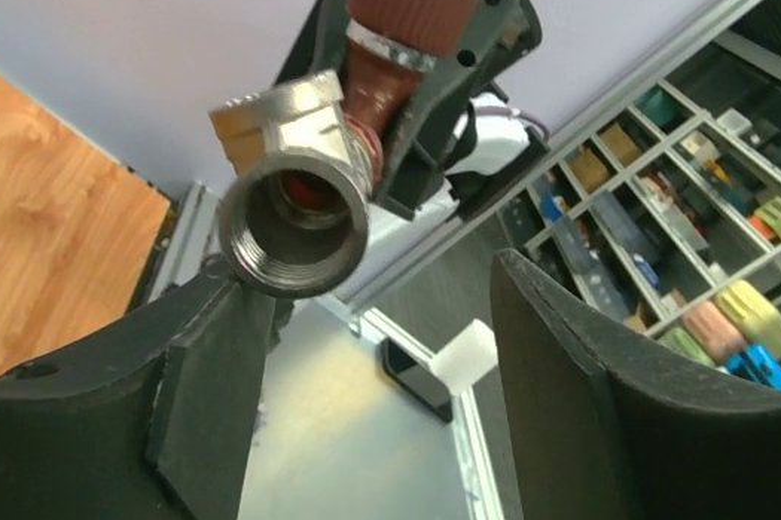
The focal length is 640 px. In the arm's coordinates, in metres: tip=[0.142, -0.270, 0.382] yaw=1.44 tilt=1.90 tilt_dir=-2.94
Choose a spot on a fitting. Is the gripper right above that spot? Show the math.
Fitting: pixel (292, 219)
Spot straight below the gripper: below the image
Error right in the image ≈ -0.026 m
Error up in the image ≈ -0.024 m (measured parallel to the ground, though from here the point appears above the landing spot)
Image right, in the arm's axes = (cos(yaw), sin(yaw)) = (cos(1.44), sin(1.44)) = (0.130, 0.991)
Image up, in the arm's axes = (-sin(yaw), cos(yaw)) = (-0.991, 0.130)
Move = error right × image right + error up × image up = -0.026 × (0.130, 0.991) + (-0.024) × (-0.991, 0.130) = (0.020, -0.029) m
Goal = tip + move = (0.142, -0.270) + (0.020, -0.029) = (0.162, -0.299) m
Distance to move = √(0.020² + (-0.029)²) = 0.035 m
Lined up (within 0.02 m)? 0.035 ≥ 0.02, so no
